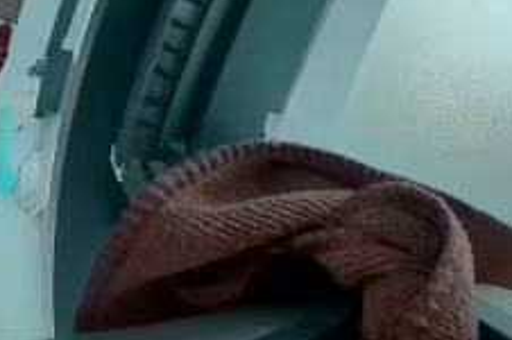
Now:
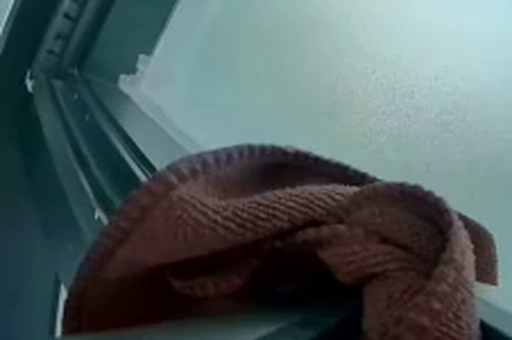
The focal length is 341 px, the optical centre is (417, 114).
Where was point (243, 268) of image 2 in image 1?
on the gripper
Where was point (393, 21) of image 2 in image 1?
out of view
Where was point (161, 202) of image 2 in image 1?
on the gripper
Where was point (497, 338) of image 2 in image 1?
on the gripper
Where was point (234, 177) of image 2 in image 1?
on the gripper
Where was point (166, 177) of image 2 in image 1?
on the gripper
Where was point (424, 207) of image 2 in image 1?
on the gripper
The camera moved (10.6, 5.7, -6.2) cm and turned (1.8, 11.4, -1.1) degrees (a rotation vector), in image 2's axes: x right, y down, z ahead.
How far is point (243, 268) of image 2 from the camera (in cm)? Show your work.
In image 1: it moves with the camera, so can't triangulate
Estimated depth: about 8.1 cm
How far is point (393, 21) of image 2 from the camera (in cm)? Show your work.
In image 1: out of view, so can't triangulate
Estimated depth: about 18.1 cm
